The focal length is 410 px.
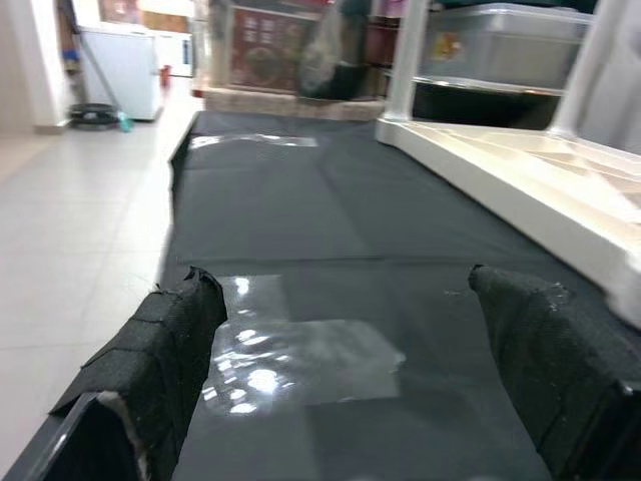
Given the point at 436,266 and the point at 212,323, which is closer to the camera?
the point at 212,323

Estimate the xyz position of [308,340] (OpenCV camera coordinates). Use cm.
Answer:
(-0.9, 5.2, 22.2)

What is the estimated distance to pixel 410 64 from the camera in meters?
0.666

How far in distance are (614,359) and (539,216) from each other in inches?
13.48

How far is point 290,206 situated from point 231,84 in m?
0.830

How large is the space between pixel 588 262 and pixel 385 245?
15.7cm

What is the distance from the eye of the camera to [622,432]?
0.061 metres

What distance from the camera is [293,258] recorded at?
0.987 ft

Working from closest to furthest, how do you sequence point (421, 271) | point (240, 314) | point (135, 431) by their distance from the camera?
point (135, 431), point (240, 314), point (421, 271)

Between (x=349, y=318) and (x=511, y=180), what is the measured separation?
274 mm

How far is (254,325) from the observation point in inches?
9.01

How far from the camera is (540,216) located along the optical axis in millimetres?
370

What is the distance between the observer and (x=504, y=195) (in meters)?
0.414

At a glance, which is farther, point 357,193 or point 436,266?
point 357,193

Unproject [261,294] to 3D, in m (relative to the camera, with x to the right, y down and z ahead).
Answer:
(-0.040, 0.032, 0.256)

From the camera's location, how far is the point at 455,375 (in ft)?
0.682

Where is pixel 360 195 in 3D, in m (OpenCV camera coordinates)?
(0.035, -0.048, 0.432)

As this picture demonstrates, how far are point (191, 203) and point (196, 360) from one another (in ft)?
1.001

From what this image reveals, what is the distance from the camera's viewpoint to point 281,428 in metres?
0.170

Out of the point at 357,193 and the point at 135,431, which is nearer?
the point at 135,431

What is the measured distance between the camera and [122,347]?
0.068 metres

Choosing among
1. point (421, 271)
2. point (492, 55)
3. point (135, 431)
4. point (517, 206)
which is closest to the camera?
point (135, 431)

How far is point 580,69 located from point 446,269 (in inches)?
22.08
